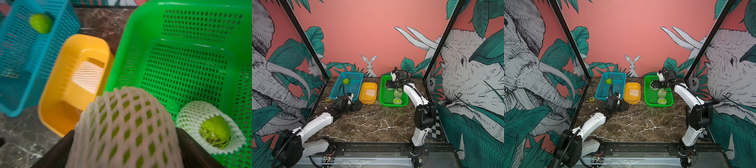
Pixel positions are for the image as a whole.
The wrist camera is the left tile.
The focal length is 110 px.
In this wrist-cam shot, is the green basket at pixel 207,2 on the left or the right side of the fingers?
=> right
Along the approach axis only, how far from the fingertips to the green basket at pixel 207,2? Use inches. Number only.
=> 6.4
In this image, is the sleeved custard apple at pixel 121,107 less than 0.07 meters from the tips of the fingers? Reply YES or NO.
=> YES
